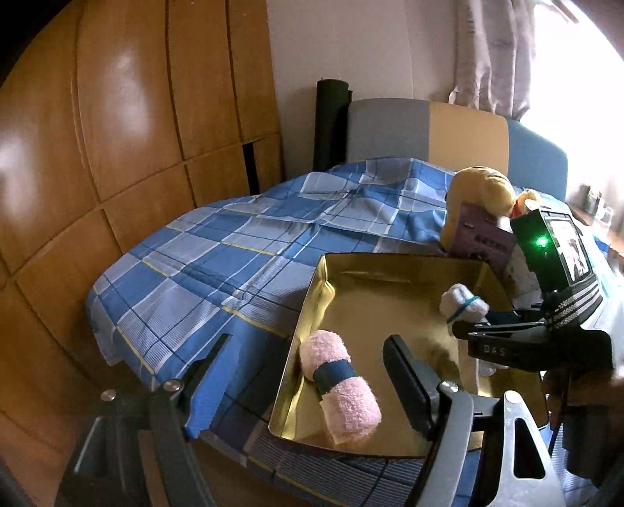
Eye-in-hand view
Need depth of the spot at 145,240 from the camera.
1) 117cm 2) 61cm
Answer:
2)
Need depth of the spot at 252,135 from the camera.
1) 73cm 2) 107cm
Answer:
2)
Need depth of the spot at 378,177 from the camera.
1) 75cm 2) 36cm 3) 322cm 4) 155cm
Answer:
1)
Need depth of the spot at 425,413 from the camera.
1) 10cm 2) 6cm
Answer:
2)
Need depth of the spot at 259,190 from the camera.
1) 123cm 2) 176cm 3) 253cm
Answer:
1)
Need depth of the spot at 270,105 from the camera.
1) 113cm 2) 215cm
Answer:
1)
